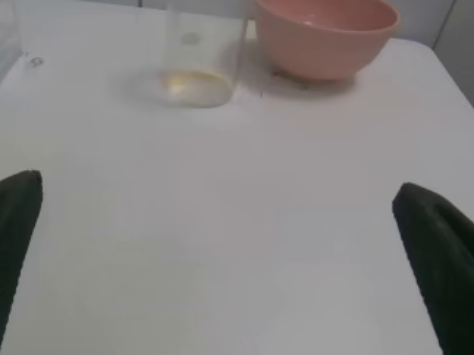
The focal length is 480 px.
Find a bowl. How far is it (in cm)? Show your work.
Pixel: (322, 46)
Opposite edges: (257, 31), (394, 31)
Apparent span = 394 − 257 = 137 px
Real span ≈ 12.9 cm
Depth = focal length × real span ÷ apparent span = 480 × 12.9 ÷ 137 = 45.2 cm
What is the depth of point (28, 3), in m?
0.616
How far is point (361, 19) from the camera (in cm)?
52.8
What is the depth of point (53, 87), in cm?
46.6
